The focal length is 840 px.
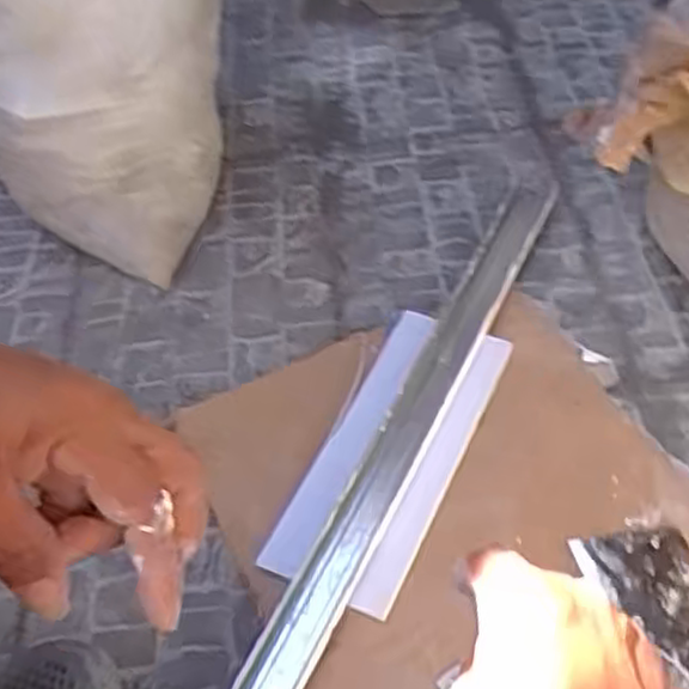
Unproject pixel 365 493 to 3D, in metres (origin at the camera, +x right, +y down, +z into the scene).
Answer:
(0.021, 0.141, 0.798)

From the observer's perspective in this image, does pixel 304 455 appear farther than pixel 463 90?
No

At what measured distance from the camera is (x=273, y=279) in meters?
1.05

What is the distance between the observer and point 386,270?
1029 millimetres

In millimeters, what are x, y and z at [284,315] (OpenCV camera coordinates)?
(-69, -34, 1000)

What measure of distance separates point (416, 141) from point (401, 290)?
0.30 metres

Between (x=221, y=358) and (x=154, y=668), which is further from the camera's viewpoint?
(x=221, y=358)

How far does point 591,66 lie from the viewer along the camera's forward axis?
1260mm

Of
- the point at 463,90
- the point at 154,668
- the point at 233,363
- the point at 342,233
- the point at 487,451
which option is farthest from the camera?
the point at 463,90

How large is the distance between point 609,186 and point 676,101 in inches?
15.90

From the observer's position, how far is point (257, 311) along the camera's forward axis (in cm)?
101.8

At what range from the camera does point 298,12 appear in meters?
1.48

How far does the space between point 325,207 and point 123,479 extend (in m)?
0.86

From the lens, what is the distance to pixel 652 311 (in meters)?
0.93

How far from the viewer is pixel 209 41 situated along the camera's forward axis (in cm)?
104.4

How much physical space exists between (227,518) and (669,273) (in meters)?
0.58

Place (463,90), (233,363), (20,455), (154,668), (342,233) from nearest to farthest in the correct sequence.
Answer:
(20,455)
(154,668)
(233,363)
(342,233)
(463,90)

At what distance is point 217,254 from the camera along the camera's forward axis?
1087 mm

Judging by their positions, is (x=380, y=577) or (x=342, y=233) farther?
(x=342, y=233)

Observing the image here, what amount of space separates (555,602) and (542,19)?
129.8cm

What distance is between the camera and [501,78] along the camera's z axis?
1.28 m

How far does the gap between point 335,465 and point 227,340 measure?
9.46 inches

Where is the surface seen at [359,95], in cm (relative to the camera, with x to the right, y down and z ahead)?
(2.4, -38.1, 129.4)
